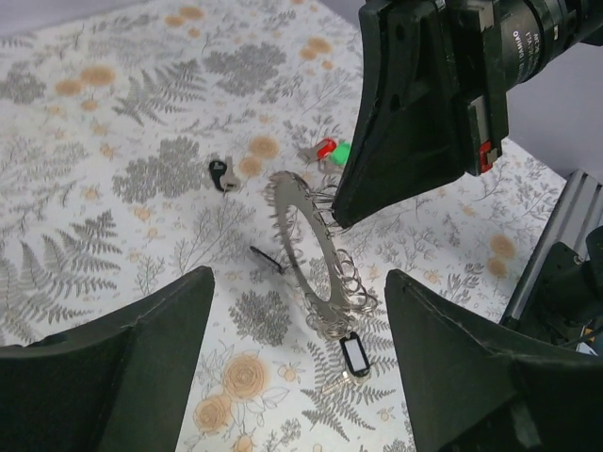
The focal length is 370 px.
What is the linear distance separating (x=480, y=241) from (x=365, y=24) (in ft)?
1.30

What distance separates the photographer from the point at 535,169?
620 millimetres

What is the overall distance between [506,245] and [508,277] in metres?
0.05

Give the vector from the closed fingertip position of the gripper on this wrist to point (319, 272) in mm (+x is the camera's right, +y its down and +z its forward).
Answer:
(22, 28, 263)

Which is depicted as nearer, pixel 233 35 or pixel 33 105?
pixel 33 105

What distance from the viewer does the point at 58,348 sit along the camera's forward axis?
0.216 ft

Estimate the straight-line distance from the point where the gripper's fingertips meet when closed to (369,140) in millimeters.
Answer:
98

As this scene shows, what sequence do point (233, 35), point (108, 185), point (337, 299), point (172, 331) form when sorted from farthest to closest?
1. point (233, 35)
2. point (108, 185)
3. point (337, 299)
4. point (172, 331)

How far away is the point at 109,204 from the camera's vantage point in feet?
1.28

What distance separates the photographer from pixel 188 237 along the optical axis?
0.39 meters

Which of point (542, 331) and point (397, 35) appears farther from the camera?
point (542, 331)

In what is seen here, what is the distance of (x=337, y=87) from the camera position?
0.60m

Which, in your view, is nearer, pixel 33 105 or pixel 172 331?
pixel 172 331

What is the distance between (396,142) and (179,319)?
0.15 m

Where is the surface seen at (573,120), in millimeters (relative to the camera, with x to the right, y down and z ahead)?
(462, -191, 620)

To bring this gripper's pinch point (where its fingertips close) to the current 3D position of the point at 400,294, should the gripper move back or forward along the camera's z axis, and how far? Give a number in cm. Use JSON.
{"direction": "back", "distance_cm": 2.1}

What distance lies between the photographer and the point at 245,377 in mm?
337

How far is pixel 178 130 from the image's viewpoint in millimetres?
465

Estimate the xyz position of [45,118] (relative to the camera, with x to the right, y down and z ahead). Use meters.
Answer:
(-0.303, -0.133, 0.425)

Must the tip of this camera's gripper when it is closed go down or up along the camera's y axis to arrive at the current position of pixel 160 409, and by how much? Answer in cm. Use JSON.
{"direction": "down", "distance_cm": 2.9}

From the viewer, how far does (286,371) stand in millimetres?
349

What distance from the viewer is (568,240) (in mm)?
547

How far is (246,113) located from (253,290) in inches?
10.35

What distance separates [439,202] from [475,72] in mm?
358

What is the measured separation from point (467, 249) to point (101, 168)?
0.46 m

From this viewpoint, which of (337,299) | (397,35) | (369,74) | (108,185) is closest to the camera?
(397,35)

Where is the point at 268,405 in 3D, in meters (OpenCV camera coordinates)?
(-0.032, 0.158, 0.330)
